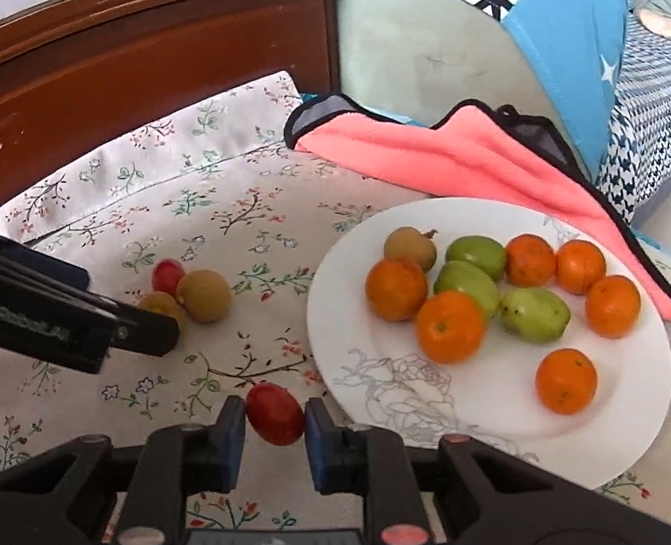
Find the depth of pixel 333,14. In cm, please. Approx. 46.1 cm
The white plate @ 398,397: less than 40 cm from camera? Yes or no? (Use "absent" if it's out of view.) Yes
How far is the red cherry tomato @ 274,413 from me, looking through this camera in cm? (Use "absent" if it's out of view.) Approx. 12.7 cm
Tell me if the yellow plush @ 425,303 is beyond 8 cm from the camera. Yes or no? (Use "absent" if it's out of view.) absent
